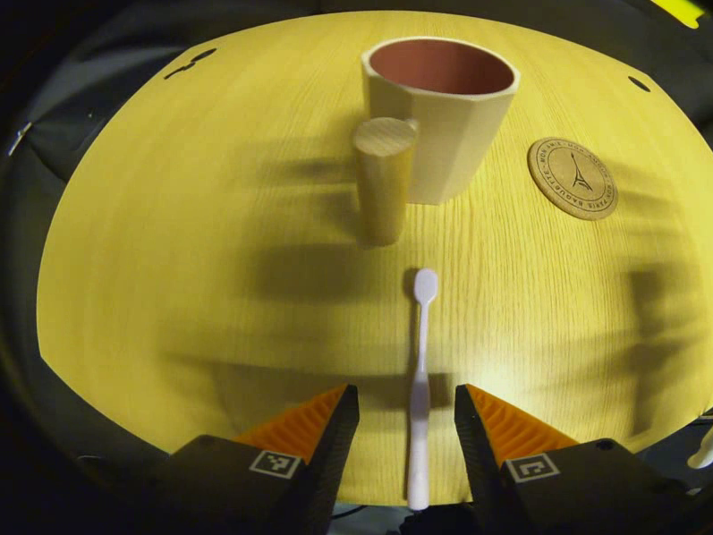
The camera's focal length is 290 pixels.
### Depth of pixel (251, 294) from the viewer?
about 0.175 m

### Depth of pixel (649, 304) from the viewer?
about 0.137 m

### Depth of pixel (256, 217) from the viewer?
about 0.191 m

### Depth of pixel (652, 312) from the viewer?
about 0.135 m

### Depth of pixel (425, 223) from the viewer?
about 0.177 m

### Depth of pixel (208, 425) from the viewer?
about 0.153 m

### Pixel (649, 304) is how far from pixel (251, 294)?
about 0.303 m

